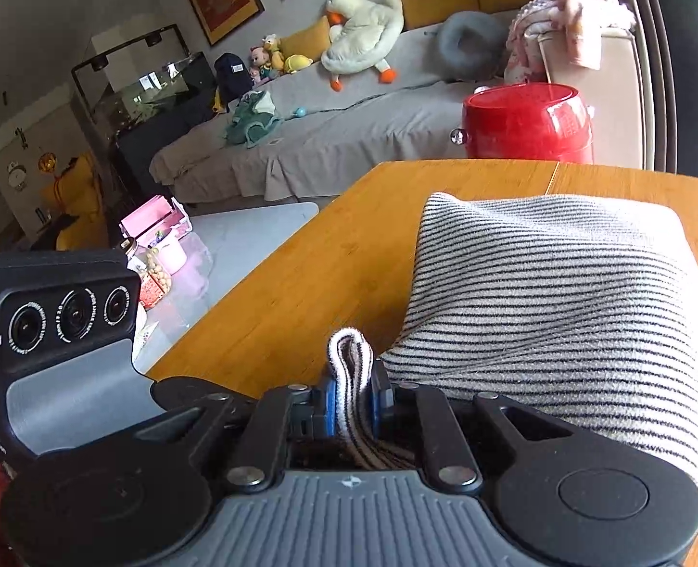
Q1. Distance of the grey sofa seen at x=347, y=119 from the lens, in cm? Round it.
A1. Looks like 130 cm.

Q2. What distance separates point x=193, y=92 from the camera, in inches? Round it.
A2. Maybe 94 in.

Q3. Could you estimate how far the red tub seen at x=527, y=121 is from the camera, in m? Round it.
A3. It's about 0.48 m away.

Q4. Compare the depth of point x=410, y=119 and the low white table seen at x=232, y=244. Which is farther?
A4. Point x=410, y=119, it's more distant.

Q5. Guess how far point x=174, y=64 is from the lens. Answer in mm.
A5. It's 2293 mm away.

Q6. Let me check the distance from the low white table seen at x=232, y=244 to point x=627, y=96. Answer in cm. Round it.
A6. Close to 99 cm.

